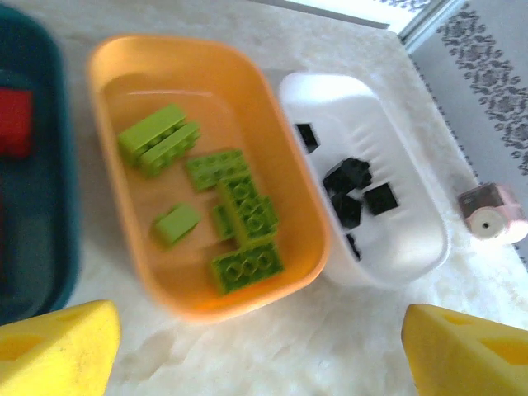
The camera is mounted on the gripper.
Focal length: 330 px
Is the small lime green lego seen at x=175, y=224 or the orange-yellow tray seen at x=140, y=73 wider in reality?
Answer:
the orange-yellow tray
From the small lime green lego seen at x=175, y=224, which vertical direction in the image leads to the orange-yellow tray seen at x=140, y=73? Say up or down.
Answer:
up
